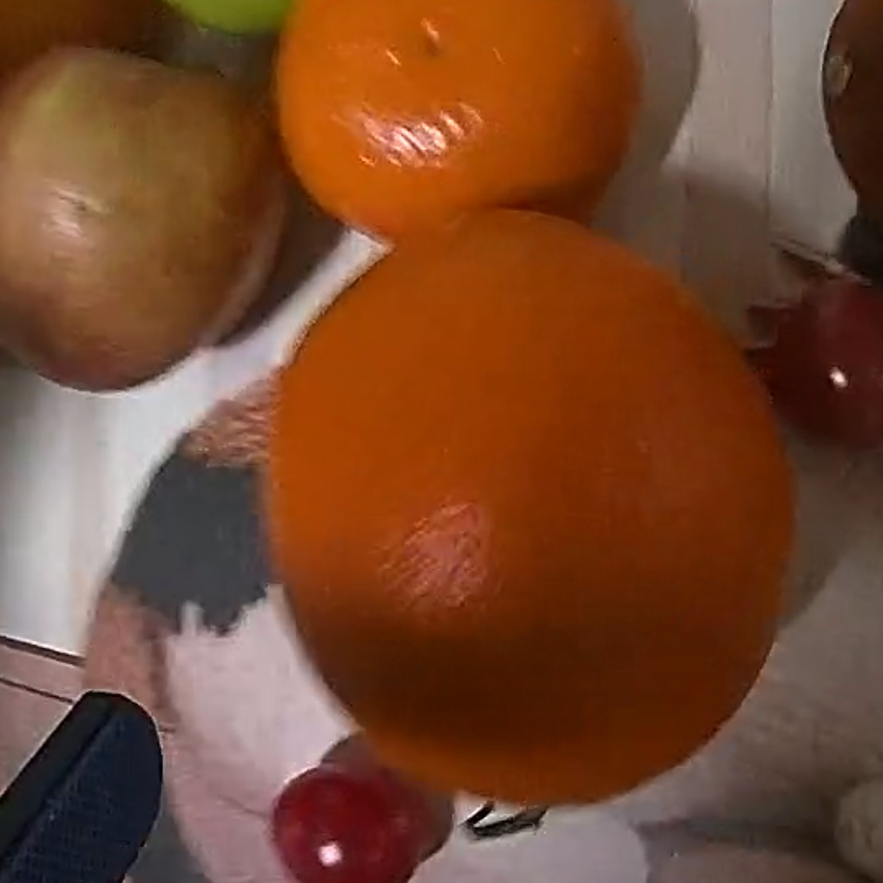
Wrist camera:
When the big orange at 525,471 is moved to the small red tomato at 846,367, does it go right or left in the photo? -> Right
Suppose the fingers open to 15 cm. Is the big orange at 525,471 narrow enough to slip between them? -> Yes
